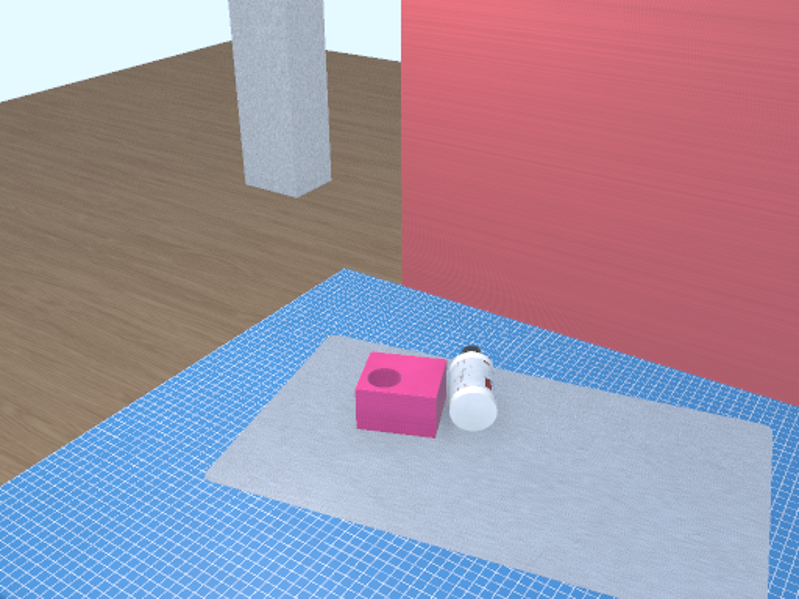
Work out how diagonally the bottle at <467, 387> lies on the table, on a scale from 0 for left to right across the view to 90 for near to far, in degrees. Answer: 87 degrees
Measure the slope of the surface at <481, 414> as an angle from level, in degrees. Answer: 90 degrees
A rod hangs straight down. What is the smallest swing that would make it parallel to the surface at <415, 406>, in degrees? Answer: 0 degrees
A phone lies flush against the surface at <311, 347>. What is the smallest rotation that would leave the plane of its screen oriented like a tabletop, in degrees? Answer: 0 degrees
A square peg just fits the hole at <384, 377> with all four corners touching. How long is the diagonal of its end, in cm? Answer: 4.5 cm
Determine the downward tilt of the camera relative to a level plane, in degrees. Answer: 29 degrees
